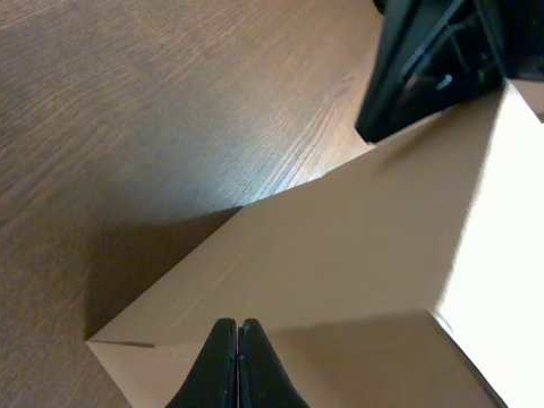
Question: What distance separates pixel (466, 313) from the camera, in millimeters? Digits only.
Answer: 85

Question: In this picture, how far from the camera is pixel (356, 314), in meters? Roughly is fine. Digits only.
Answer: 0.09

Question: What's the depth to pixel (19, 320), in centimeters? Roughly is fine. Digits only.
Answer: 21

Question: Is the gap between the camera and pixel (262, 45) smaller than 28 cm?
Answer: No

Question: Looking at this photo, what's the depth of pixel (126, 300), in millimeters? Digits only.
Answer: 262

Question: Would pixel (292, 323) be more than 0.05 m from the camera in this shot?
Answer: Yes

